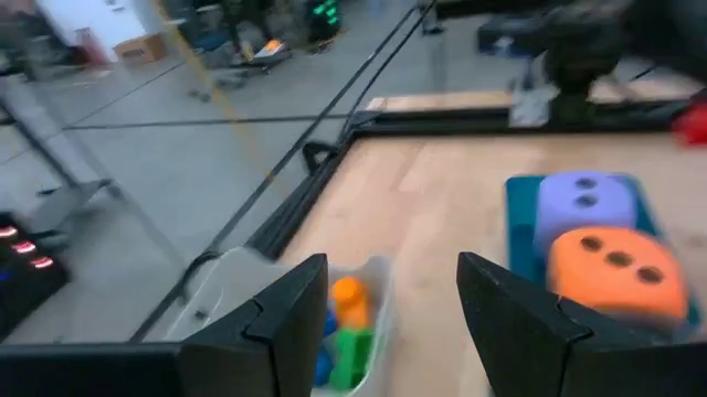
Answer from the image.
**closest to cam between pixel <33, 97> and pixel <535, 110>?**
pixel <535, 110>

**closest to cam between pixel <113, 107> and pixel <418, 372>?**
pixel <418, 372>

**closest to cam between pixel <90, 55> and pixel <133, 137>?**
pixel <133, 137>

